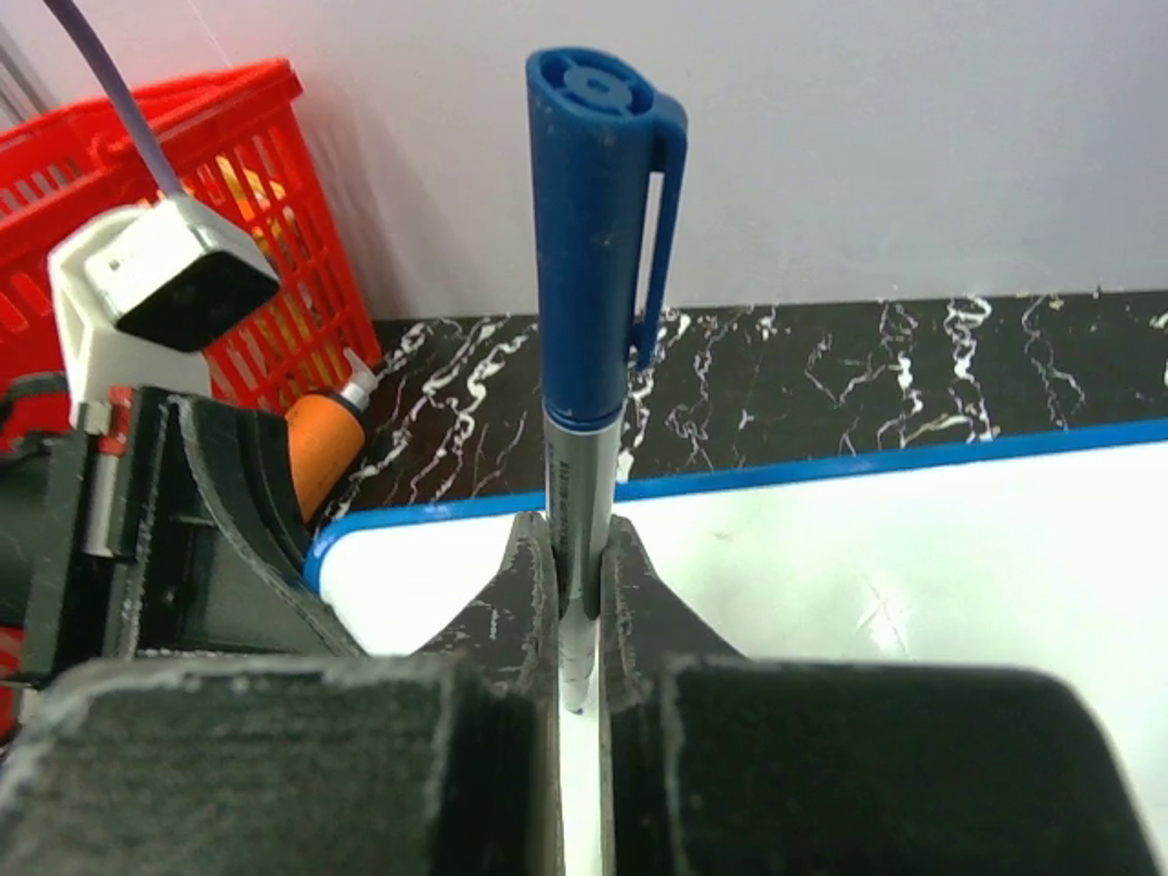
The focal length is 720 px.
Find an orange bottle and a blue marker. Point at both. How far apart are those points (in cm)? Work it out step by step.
Orange bottle: at (325, 429), depth ≈ 49.3 cm
Blue marker: at (606, 132), depth ≈ 6.2 cm
Offset in the image plane ≈ 18.5 cm
Depth offset = 49.3 - 6.2 = 43.1 cm
Straight-line distance = sqrt(offset in the image plane^2 + depth offset^2) = sqrt(18.5^2 + 43.1^2) = 46.9 cm
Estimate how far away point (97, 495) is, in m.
0.202
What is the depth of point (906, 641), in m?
0.184
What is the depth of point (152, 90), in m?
0.564
